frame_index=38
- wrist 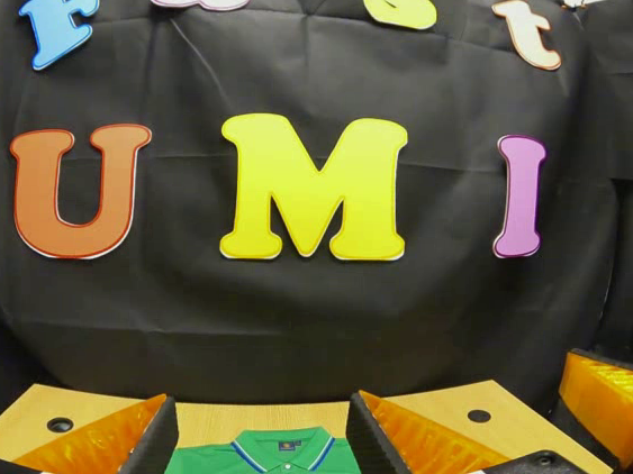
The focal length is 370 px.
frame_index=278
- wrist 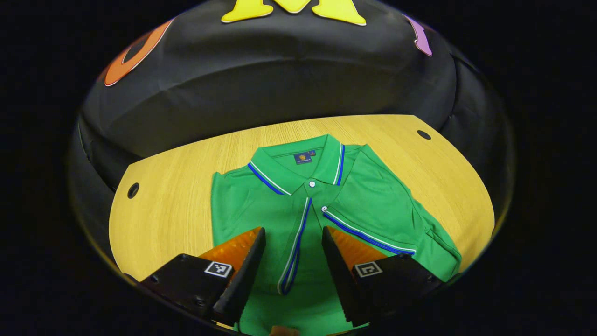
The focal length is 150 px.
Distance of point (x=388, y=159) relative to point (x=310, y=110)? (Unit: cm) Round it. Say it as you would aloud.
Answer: twenty-three centimetres
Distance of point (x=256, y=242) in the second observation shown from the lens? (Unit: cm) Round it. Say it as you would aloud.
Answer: twelve centimetres
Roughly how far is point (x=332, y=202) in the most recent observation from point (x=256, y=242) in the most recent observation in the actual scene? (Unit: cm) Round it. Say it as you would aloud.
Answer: twelve centimetres
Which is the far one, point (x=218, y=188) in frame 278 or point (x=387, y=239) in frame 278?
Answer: point (x=218, y=188) in frame 278
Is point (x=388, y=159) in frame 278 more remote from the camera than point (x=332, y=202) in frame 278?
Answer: yes
